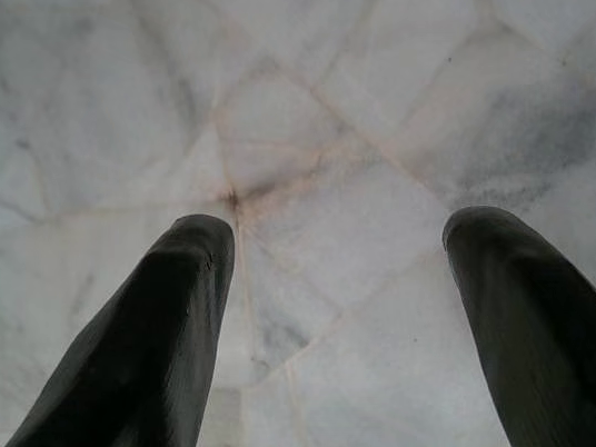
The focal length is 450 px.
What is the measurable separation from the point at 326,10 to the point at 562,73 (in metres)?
0.361

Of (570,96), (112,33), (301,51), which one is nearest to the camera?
(570,96)

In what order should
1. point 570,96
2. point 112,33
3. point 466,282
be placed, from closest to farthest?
point 466,282, point 570,96, point 112,33

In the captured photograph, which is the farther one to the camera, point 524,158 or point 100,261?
point 100,261

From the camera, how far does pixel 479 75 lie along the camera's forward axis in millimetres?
639

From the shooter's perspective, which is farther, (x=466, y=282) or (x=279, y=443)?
(x=279, y=443)

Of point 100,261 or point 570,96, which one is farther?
point 100,261

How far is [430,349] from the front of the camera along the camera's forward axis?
0.669m

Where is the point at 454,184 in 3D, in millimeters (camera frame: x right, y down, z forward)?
(228, -57, 652)

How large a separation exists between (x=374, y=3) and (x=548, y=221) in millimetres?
413

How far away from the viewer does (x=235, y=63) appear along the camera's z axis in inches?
29.87

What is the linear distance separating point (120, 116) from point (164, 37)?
160 mm

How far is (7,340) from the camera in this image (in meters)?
0.890

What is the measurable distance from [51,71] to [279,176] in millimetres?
495

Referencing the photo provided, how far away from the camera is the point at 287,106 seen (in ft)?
2.373

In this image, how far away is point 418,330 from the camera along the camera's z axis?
0.673 meters

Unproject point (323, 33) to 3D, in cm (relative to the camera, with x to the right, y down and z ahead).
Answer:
(4.0, -30.0, 70.8)

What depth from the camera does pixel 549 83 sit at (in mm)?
615

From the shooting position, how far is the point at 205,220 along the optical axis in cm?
9.8

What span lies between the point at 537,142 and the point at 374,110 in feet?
0.775

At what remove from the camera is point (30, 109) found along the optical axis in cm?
86.7

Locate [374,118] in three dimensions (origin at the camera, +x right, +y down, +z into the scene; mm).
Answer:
(117, -159, 682)

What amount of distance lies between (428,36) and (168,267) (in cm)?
68.6
